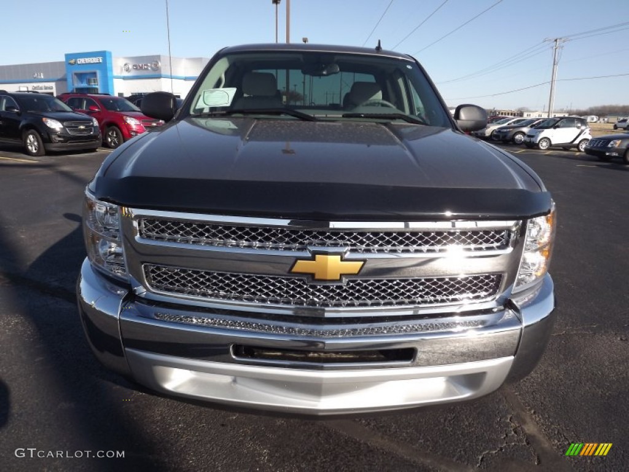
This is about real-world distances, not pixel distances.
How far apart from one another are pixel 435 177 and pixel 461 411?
4.47 feet

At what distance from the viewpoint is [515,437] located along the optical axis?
227 centimetres

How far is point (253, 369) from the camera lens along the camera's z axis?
1682mm

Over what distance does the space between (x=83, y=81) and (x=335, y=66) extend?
6539 cm

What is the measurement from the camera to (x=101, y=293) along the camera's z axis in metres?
1.83

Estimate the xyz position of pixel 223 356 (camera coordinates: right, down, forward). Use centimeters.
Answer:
(-33, 44, 169)

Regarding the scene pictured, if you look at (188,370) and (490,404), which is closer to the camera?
(188,370)

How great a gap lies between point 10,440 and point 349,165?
6.50 feet

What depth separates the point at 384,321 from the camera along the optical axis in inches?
68.8

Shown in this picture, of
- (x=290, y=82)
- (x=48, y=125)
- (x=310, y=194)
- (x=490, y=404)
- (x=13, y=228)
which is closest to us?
(x=310, y=194)

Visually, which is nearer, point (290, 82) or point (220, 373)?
point (220, 373)

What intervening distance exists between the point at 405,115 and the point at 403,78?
61 centimetres

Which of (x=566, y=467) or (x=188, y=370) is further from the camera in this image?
(x=566, y=467)

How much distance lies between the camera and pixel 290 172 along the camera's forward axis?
5.79ft

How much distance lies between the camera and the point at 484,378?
1.82m

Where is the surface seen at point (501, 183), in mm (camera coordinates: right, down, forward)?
(751, -211, 1844)

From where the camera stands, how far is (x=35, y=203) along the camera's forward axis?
688 centimetres

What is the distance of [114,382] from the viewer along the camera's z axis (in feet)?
8.37

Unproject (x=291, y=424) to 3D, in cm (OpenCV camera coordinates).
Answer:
(-11, 94, 229)

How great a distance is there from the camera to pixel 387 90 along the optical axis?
3383 mm

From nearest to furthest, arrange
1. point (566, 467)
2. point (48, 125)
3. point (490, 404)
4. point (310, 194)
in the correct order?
point (310, 194), point (566, 467), point (490, 404), point (48, 125)

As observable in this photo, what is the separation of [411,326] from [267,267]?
1.93 feet

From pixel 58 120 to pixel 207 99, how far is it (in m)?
11.0
